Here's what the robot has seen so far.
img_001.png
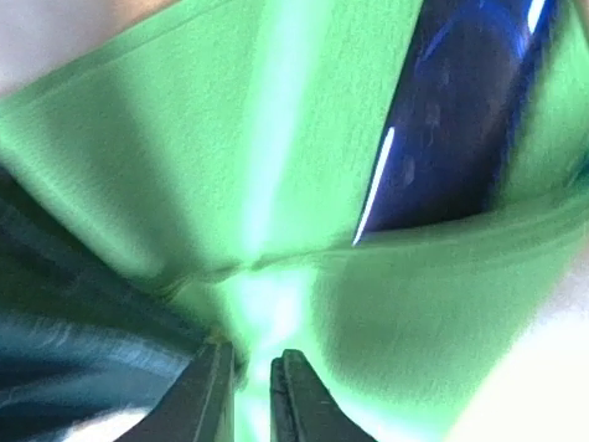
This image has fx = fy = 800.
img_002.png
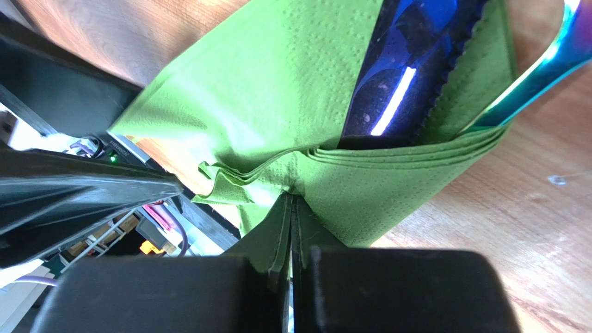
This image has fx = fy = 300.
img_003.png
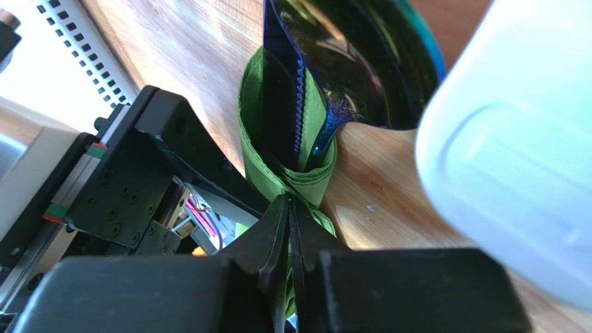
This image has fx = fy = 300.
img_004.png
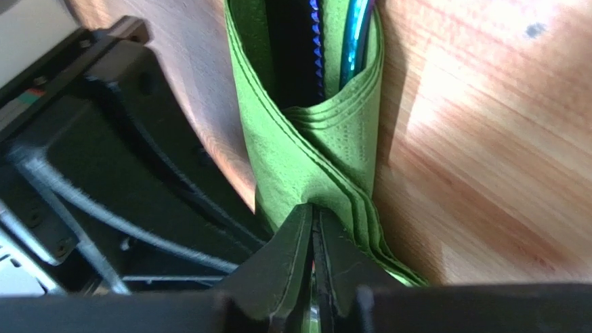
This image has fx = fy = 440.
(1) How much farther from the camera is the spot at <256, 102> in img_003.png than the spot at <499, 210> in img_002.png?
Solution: 36 mm
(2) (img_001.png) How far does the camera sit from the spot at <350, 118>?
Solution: about 128 mm
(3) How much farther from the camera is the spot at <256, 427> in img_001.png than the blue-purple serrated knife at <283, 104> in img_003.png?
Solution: 95 mm
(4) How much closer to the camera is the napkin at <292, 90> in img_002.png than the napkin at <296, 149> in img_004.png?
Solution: 24 mm
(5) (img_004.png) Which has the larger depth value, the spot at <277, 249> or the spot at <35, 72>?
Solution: the spot at <35, 72>
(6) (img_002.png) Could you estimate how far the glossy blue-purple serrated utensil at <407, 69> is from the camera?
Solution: about 67 mm
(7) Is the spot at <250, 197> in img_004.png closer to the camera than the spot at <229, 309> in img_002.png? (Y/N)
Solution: N
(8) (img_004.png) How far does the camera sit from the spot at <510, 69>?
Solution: about 70 mm
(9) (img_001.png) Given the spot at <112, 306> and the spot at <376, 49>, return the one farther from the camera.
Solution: the spot at <112, 306>
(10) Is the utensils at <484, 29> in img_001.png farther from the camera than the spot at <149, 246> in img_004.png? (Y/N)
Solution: N
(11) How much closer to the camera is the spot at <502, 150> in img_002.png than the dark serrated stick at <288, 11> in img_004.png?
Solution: 38 mm
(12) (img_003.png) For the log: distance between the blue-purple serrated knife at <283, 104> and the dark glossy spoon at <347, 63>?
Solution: about 39 mm
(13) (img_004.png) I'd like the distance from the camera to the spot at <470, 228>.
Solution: about 101 mm
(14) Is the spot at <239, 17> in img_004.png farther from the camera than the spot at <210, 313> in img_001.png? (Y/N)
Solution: N
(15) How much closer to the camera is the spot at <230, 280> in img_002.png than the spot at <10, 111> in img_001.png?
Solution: 155 mm
